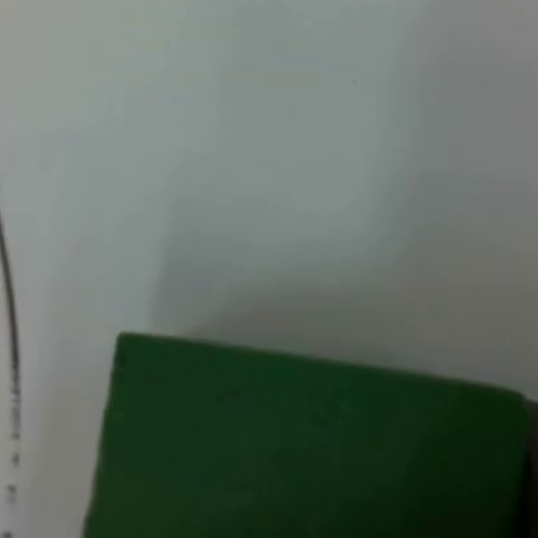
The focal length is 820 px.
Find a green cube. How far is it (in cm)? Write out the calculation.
Location: (300, 442)
Opposite edges: (101, 435), (527, 463)
Size in the image = sqrt((527 - 101)**2 + (463 - 435)**2) = 427 px
Real size ~ 5.1 cm
Distance = focal length * real size / size in the image = 820 * 5.1 / 427 = 9.8 cm
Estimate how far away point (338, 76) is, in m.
0.16
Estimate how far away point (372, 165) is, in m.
0.16
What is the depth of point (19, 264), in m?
0.16
